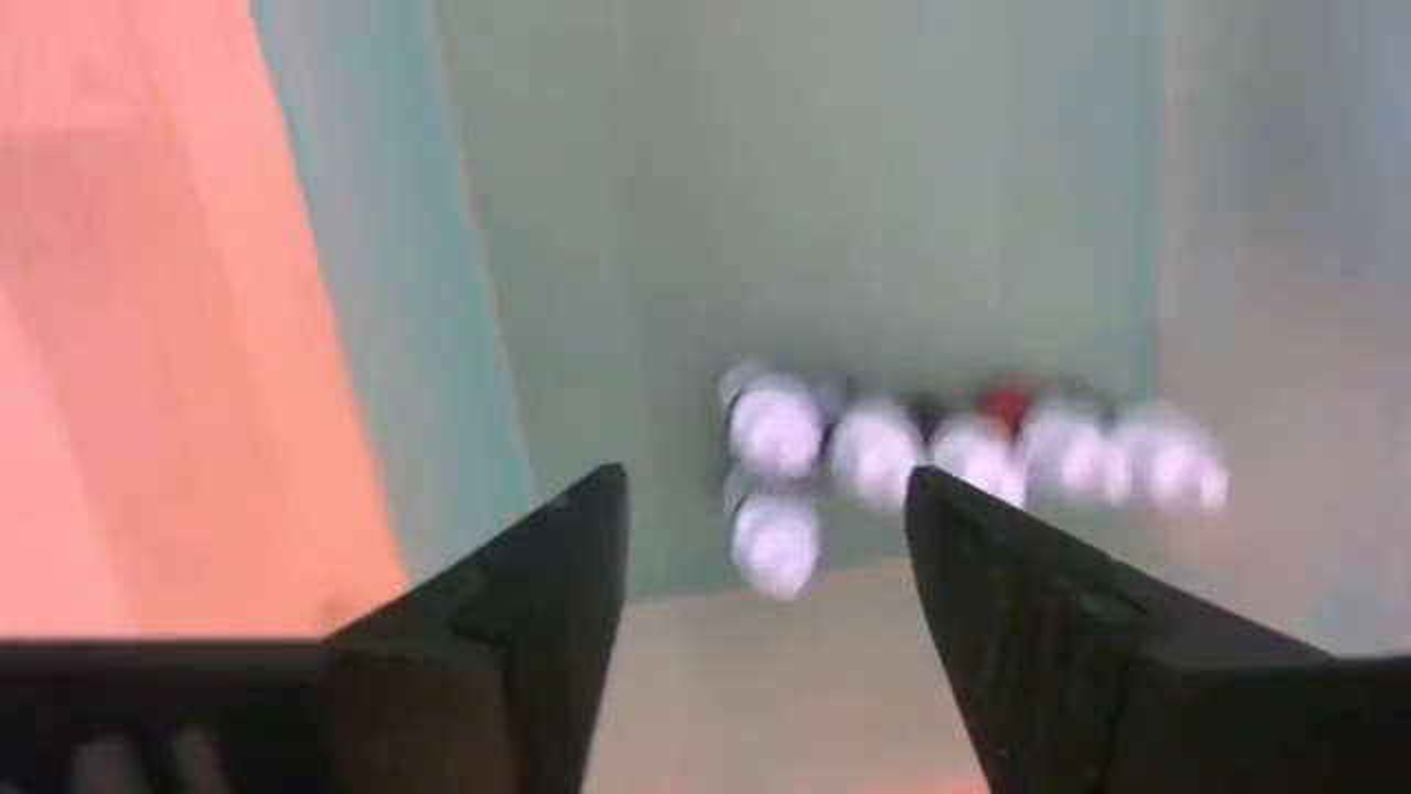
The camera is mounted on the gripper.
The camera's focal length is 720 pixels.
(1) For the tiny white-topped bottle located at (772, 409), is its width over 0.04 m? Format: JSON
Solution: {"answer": false}
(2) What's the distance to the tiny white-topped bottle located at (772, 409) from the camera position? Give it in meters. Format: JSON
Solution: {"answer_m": 0.152}
